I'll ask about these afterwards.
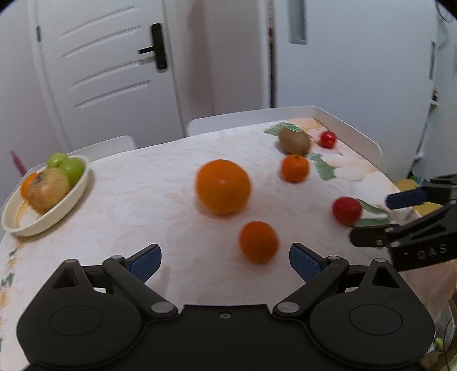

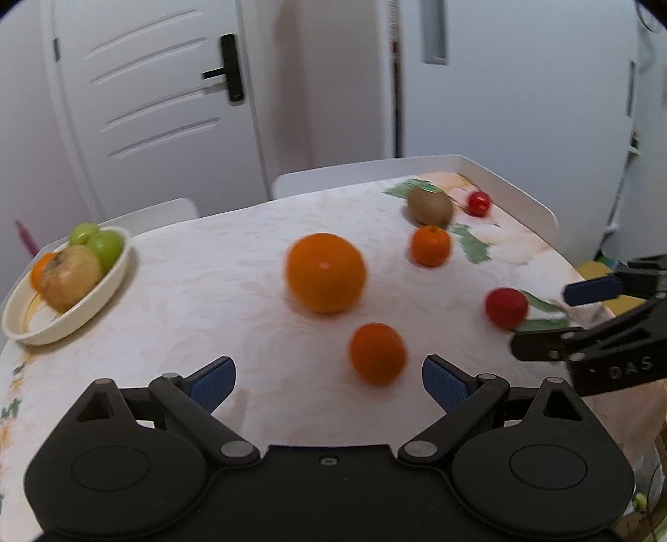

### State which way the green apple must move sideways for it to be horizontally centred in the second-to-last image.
Right

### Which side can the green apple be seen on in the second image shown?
Left

